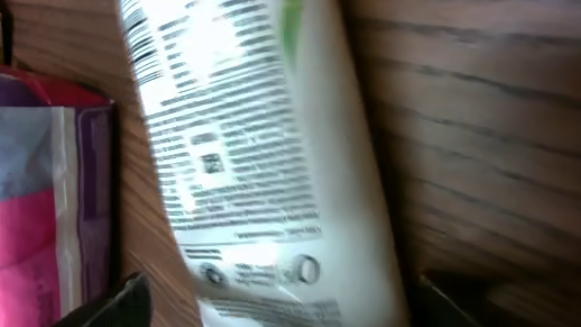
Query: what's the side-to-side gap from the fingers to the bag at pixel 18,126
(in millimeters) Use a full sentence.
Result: Laterally, the bag at pixel 18,126 lies away from the gripper tips by 100 mm to the left.
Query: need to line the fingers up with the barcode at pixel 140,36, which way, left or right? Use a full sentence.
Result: Aligning the TCP with the barcode at pixel 140,36 requires a shift to the left.
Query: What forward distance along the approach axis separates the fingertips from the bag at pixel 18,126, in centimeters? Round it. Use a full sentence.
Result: The axial distance from the jaws to the bag at pixel 18,126 is 6 cm.
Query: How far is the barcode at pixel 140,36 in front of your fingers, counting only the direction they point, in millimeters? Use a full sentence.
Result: Looking down the gripper's axis, the fingertips are behind the barcode at pixel 140,36 by 20 mm.
